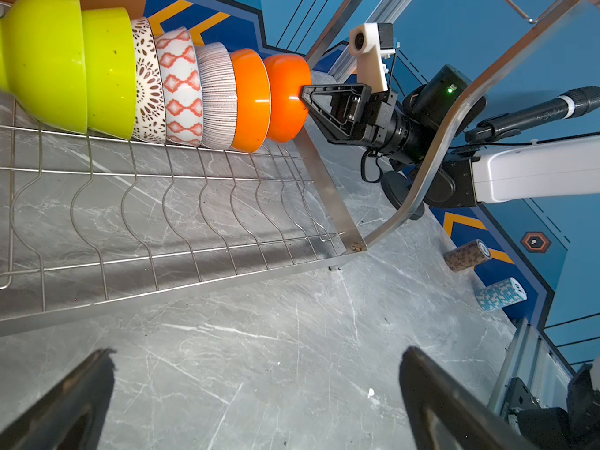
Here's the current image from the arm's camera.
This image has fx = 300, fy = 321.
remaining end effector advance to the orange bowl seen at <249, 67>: 0.281 metres
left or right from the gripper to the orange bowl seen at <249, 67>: left
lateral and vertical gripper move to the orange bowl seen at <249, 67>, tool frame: 0.011 metres left, then 0.059 metres up
